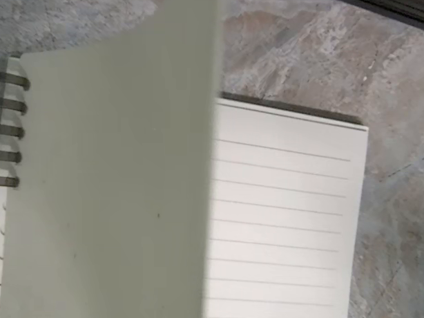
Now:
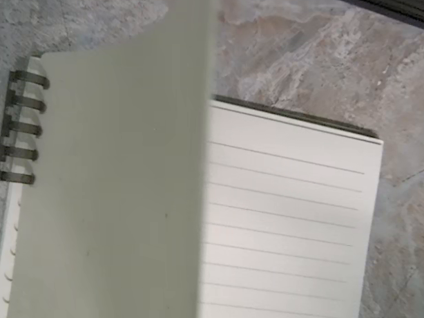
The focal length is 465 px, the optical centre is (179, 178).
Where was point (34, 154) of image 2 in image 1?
[17, 156]
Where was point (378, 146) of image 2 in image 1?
[365, 137]
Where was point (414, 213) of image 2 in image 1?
[400, 208]
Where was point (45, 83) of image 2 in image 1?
[25, 84]
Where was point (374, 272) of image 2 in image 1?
[361, 267]
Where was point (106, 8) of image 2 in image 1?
[90, 3]
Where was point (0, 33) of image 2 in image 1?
out of view
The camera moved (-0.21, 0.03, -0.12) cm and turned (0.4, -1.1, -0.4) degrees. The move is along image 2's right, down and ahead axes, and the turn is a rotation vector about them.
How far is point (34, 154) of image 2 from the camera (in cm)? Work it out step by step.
Same point in image 1: (17, 156)
Lens distortion: small
Corrected for the turn = (17, 156) rotated by (-0.4, 1.1, 0.4) degrees = (27, 158)
Parallax in x = 27 - 34 = -7 px, too small to triangulate
Depth by eye ≈ 20.0 cm
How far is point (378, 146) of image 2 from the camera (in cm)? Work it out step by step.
Same point in image 1: (365, 137)
Lens distortion: small
Corrected for the turn = (365, 137) rotated by (-0.4, 1.1, 0.4) degrees = (376, 141)
Parallax in y = 141 - 146 = -5 px, too small to triangulate
Depth by eye ≈ 25.1 cm
